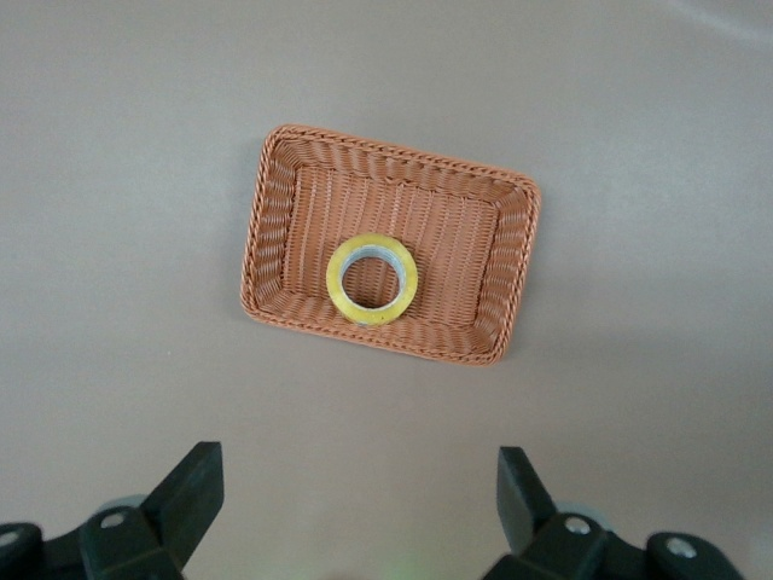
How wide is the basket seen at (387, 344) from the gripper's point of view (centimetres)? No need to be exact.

22 cm

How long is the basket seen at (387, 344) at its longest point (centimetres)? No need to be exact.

31 cm

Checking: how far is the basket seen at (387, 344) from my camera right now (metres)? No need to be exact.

0.54 m

